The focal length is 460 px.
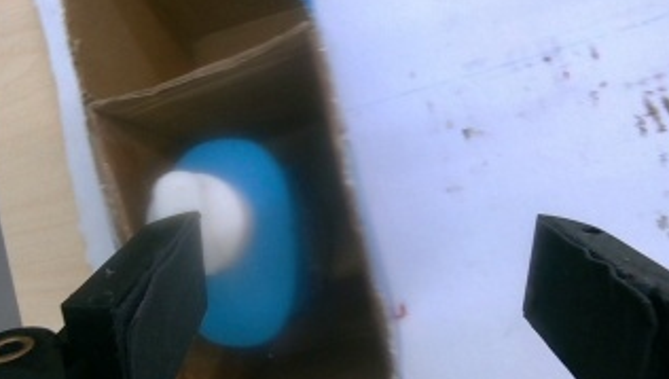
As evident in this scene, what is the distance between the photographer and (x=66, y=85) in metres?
0.374

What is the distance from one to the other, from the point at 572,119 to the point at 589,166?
0.113ft

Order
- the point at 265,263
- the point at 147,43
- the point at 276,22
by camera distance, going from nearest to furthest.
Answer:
1. the point at 265,263
2. the point at 147,43
3. the point at 276,22

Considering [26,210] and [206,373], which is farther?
[26,210]

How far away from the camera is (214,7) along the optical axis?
319mm

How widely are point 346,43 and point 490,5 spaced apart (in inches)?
4.18

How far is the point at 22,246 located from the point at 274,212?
32.6 cm

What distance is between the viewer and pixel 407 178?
33.3 cm

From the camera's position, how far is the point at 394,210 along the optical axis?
0.332 meters

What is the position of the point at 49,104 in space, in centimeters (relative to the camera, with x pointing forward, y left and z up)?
(38.4, 24.2, 7.2)

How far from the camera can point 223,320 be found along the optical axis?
16.4cm

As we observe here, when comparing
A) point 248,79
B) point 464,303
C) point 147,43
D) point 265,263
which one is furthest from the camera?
point 464,303

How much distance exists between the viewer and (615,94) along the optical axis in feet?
1.064

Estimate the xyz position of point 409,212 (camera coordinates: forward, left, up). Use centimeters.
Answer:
(33.1, -5.3, -1.7)

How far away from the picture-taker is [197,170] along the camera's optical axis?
6.72 inches

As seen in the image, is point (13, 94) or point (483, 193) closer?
point (483, 193)

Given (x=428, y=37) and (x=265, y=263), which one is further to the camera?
(x=428, y=37)

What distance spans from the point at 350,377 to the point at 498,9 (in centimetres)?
27.2

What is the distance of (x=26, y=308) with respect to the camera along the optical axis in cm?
37.6

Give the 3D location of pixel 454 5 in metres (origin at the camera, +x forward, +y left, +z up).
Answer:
(0.340, -0.086, 0.133)

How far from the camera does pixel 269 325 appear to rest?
0.173 metres

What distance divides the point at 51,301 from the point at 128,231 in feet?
0.824

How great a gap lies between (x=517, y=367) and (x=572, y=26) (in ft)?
0.792
